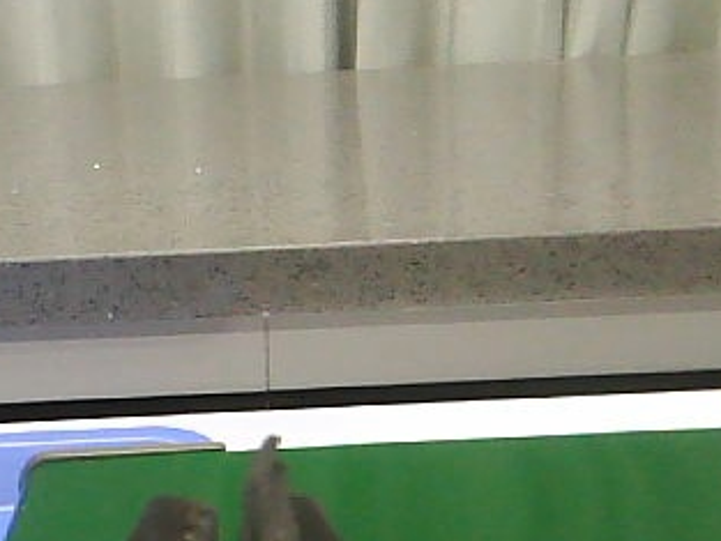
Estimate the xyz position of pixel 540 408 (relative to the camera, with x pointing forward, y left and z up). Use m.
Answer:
(0.628, -0.097, -0.075)

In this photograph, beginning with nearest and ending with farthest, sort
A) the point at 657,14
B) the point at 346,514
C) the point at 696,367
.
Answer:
the point at 346,514 < the point at 696,367 < the point at 657,14

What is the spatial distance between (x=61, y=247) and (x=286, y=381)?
0.15 m

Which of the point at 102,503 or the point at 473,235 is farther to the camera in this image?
the point at 473,235

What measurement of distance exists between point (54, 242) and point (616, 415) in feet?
1.04

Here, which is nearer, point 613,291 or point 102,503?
point 102,503

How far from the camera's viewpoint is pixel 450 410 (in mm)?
627

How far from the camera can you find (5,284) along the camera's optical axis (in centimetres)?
59.2

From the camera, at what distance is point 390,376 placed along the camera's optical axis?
64.0 cm

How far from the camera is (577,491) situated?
407 millimetres

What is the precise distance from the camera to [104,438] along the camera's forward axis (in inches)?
20.90

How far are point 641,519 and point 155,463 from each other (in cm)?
17.6

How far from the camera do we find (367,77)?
1.16 m

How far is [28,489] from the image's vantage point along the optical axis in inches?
16.09

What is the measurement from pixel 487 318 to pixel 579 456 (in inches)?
8.04

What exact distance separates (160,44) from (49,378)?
0.62 m

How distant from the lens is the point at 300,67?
3.909 ft

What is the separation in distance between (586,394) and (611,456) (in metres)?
0.22

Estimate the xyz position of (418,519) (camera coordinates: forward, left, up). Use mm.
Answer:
(391, -20, -86)

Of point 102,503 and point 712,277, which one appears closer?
point 102,503

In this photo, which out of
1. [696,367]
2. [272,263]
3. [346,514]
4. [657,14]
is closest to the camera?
[346,514]

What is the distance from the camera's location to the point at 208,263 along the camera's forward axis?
0.60 metres

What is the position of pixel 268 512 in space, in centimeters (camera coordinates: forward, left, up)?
(10.7, 0.9, -2.3)
